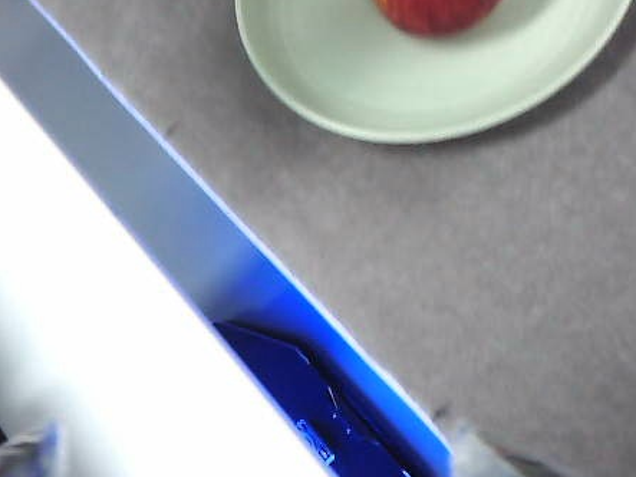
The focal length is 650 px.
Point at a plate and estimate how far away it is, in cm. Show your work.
Pixel: (365, 72)
Opposite edges: (250, 57), (593, 57)
Size in pixels = 593 − 250 = 343 px
True size ≈ 16.8 cm
Distance = focal length × true size ÷ size in pixels = 650 × 16.8 ÷ 343 = 31.8 cm
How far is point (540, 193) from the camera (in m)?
0.312
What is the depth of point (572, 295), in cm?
29.8
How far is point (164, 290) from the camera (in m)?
0.355
